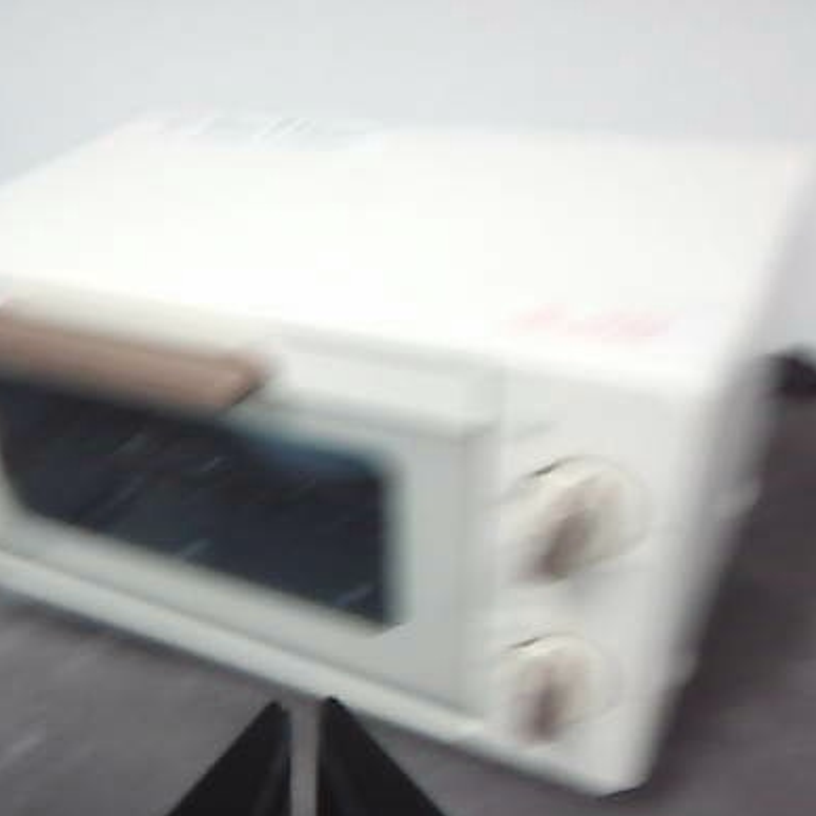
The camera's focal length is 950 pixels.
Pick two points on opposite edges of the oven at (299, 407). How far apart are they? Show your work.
Physical span ≈ 27.6 cm
Endpoints: (242, 668), (361, 130)
Span in the image = √((361 - 242)² + (668 - 130)²) = 551 px
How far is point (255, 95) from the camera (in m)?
0.719
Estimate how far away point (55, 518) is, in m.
0.468
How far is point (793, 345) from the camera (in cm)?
65.3
